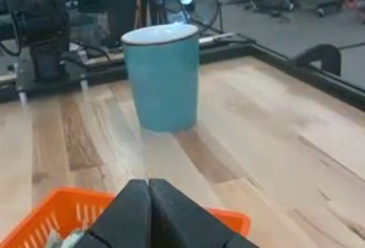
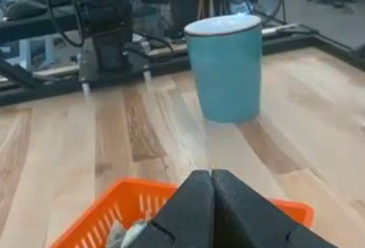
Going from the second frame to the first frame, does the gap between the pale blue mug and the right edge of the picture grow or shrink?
grow
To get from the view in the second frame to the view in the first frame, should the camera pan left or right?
right
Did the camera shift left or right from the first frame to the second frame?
left
